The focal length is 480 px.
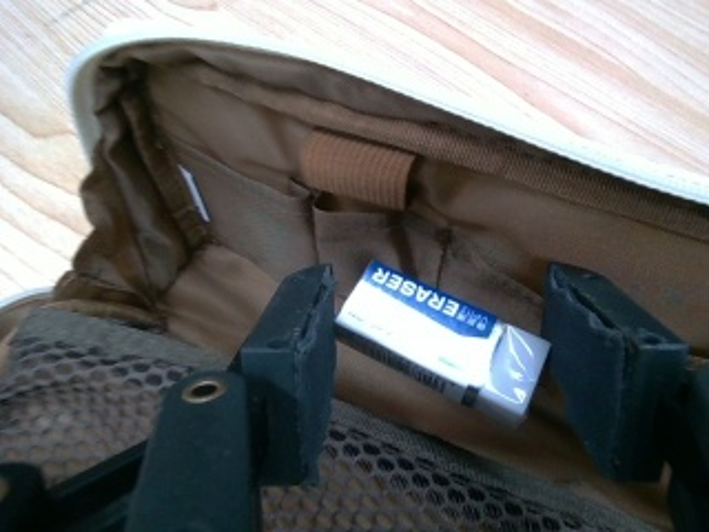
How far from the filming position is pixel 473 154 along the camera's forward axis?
9.3 cm

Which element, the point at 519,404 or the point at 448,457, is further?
the point at 448,457

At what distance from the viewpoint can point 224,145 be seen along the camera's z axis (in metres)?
0.126

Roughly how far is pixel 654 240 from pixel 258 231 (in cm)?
10.9

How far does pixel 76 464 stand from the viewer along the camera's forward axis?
10.5cm

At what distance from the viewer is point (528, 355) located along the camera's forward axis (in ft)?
0.265

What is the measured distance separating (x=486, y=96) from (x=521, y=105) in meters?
0.017

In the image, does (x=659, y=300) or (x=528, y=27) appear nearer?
(x=659, y=300)

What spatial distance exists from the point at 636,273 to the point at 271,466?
0.082m

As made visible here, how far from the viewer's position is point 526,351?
81 mm

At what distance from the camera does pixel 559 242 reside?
101mm

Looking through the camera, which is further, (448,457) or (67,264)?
(67,264)

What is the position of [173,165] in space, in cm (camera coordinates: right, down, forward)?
(-5.3, -3.0, 14.9)

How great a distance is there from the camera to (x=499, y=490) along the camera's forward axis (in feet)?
0.334

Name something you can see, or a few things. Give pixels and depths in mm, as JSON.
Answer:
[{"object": "white eraser", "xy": [439, 342], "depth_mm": 83}, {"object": "white-edged pouch", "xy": [484, 123], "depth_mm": 82}]

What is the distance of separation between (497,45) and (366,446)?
204 mm

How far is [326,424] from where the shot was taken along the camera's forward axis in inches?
3.43

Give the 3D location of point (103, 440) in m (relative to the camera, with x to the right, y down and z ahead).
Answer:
(-0.054, 0.037, 0.108)
